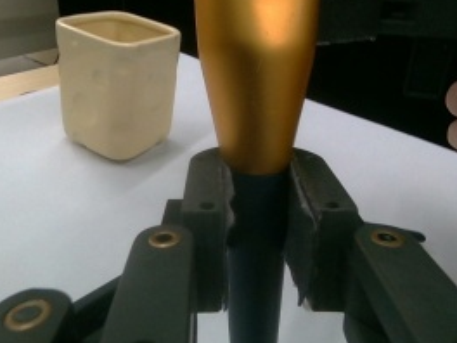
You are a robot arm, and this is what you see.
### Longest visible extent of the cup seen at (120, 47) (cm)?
roughly 13.7 cm

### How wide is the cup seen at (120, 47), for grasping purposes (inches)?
roughly 3.7 in

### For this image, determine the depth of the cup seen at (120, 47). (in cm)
roughly 27.4 cm

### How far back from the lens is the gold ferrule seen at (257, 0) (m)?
roughly 0.069 m

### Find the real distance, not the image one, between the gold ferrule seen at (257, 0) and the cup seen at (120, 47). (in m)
roughly 0.225 m

